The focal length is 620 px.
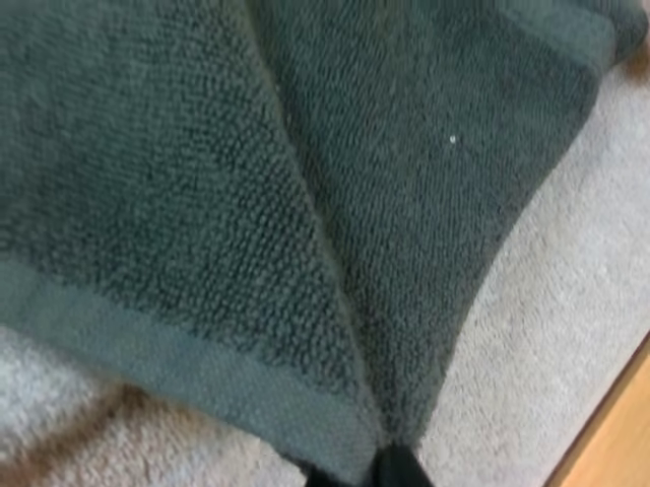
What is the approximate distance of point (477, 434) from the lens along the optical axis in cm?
23.6

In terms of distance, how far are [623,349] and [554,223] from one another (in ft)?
0.233

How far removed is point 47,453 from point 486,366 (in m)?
0.154

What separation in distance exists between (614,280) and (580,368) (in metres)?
0.045

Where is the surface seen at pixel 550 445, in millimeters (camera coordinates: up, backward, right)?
(-79, -256, 88)

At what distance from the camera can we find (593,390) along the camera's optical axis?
271 mm

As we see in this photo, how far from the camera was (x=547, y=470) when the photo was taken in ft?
0.835

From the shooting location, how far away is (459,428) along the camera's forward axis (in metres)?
0.231

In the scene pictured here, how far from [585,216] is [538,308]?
0.049 metres

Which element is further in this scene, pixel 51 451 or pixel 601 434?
pixel 601 434

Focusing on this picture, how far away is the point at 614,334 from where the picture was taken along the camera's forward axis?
0.279m

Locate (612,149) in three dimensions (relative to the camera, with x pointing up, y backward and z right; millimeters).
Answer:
(46, -279, 124)

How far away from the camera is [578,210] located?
26.9cm

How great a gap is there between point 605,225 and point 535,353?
71 millimetres

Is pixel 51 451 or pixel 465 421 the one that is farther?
pixel 465 421

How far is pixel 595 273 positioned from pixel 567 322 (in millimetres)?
28

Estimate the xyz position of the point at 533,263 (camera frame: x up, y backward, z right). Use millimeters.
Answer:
(-4, -255, 81)

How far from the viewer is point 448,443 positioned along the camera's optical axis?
228 mm

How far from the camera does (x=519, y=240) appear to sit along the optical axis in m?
0.251

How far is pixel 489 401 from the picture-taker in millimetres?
239
